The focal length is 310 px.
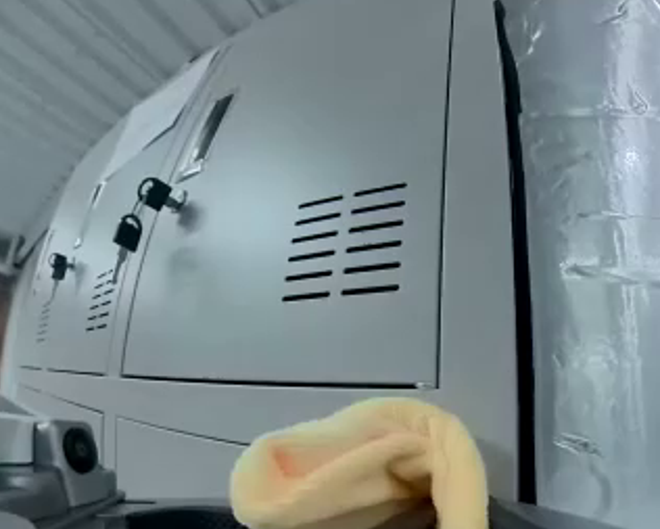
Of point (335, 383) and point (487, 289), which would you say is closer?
point (487, 289)

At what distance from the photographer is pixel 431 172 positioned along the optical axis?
0.16 meters

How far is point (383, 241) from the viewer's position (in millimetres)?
153

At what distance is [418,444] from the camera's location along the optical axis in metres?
0.09

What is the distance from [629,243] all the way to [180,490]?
0.33 meters

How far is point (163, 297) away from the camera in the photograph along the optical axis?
244 mm

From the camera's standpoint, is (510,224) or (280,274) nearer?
(510,224)

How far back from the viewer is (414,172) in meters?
0.16

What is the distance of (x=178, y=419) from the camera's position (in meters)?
0.19

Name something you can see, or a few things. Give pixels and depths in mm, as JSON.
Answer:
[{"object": "cloth", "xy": [372, 446], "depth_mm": 99}]

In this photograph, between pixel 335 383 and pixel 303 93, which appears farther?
pixel 303 93

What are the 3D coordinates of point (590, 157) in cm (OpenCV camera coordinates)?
(18.4, -9.4, 18.7)

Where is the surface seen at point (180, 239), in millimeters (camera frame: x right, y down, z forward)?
(-116, -22, 261)

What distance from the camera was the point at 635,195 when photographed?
0.16 m

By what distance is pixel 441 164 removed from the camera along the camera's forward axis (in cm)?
15.4

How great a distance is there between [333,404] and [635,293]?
0.19m

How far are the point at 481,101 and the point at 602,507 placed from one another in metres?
0.25

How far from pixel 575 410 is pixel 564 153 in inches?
7.64
